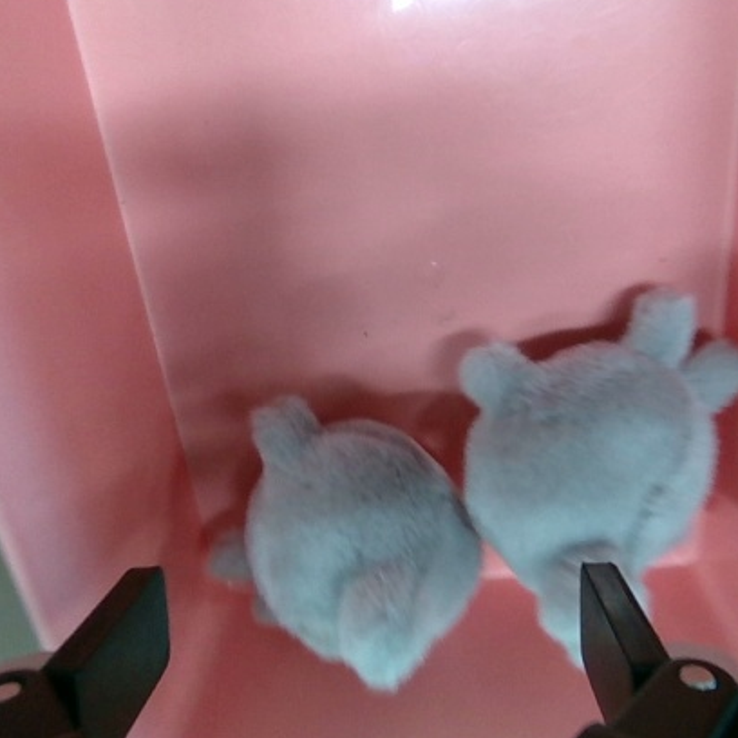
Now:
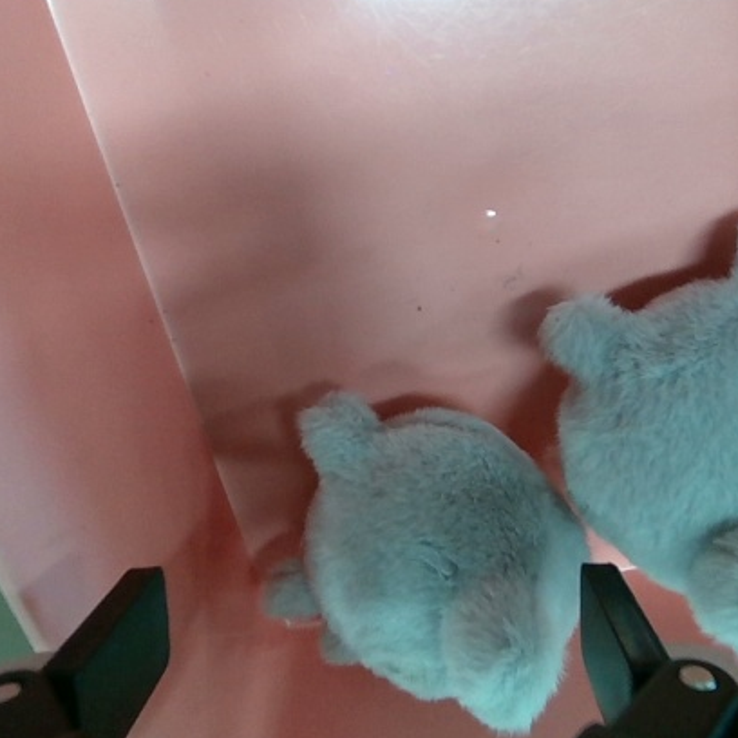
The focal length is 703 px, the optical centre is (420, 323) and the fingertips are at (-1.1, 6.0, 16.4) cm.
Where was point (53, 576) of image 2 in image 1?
[39, 524]
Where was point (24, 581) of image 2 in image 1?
[15, 526]
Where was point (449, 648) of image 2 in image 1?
[344, 618]
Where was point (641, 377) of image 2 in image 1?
[528, 418]
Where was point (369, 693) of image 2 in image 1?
[286, 650]
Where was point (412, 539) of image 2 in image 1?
[328, 527]
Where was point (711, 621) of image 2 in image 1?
[546, 618]
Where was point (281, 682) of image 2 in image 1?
[218, 635]
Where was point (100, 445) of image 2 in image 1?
[86, 422]
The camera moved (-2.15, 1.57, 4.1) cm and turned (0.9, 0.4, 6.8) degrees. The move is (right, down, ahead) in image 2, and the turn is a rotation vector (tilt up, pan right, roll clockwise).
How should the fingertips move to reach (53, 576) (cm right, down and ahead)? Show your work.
Same point in image 1: (39, 524)
Lens distortion: small
Without the rotation = (39, 524) rotated by (-0.9, -0.4, -6.8) degrees = (58, 581)
Shift in x = 58 - 53 = 5 px, too small to triangulate
Estimated depth ≈ 15.3 cm
Right of the camera = (x - centre x) · depth / focal length = (53 - 420) · 15.3 / 703 = -8.0 cm
Down from the camera = (y - centre y) · depth / focal length = (576 - 323) · 15.3 / 703 = 5.5 cm
Offset = (right, down, depth) - fingertips = (-8.0, 5.5, 15.3) - (-1.1, 6.0, 16.4) = (-6.9, -0.5, -1.1) cm
Between the fingers? no
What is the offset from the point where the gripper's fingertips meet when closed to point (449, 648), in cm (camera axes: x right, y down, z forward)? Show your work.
Same point in image 1: (344, 618)
Lens distortion: small
Without the rotation = (344, 618) rotated by (-0.9, -0.4, -6.8) degrees = (375, 639)
Shift in x = 375 - 449 = -74 px
Pixels from centre = 375 - 420 = -45 px
Depth = (focal length · move right - pixels from centre · move ahead) / shift = (703 · (-2.15) - (-45) · 4.1) / (-74) = (-1511.45 - (-184.5)) / (-74) = -1326.95 / (-74) = 17.9 cm
Right of the camera = (x - centre x) · depth / focal length = (449 - 420) · 17.9 / 703 = 0.7 cm
Down from the camera = (y - centre y) · depth / focal length = (648 - 323) · 17.9 / 703 = 8.3 cm
Offset = (right, down, depth) - fingertips = (0.7, 8.3, 17.9) - (-1.1, 6.0, 16.4) = (1.8, 2.3, 1.5) cm
Between the fingers? no
